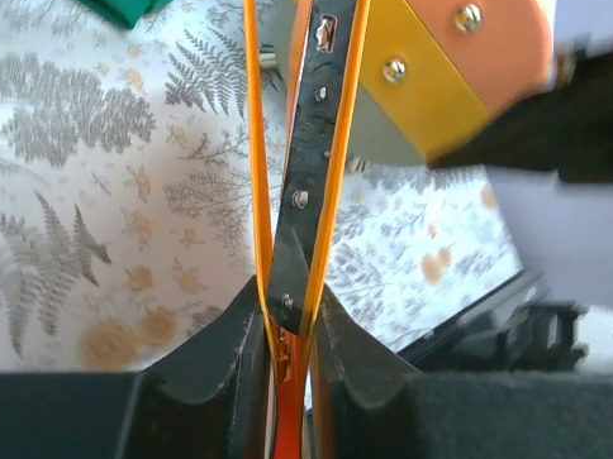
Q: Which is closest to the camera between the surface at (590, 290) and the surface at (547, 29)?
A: surface at (547, 29)
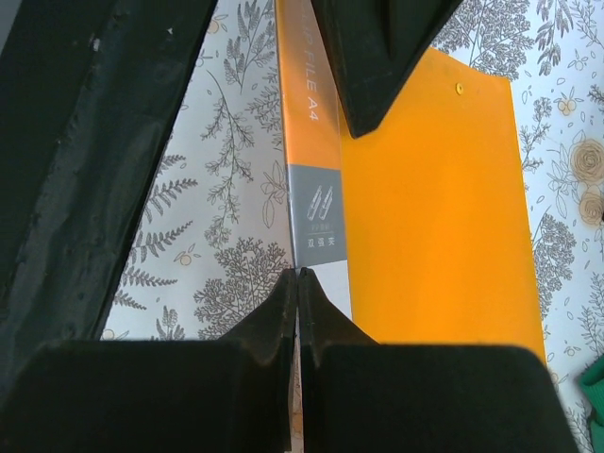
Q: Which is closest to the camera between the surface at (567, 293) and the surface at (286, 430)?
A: surface at (286, 430)
